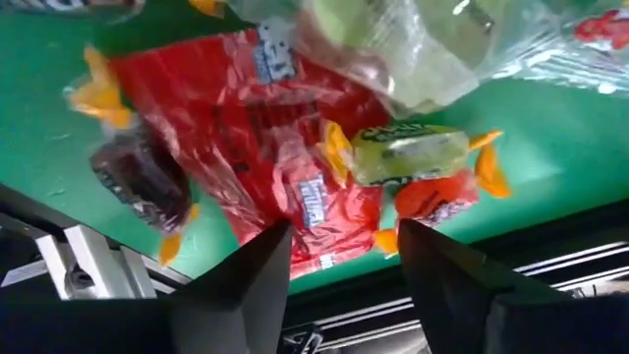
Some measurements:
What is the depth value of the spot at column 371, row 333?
Maybe 19.1 centimeters.
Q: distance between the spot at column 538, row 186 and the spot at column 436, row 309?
7.8 centimeters or so.
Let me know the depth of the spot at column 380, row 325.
Maybe 18.9 centimeters.
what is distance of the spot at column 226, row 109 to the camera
7.1 centimeters from the camera.
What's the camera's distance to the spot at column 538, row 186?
The camera is 12.4 centimeters from the spot at column 538, row 186.
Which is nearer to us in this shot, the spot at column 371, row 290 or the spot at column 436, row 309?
Going with the spot at column 436, row 309.
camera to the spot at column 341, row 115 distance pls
That's 7.6 centimeters.
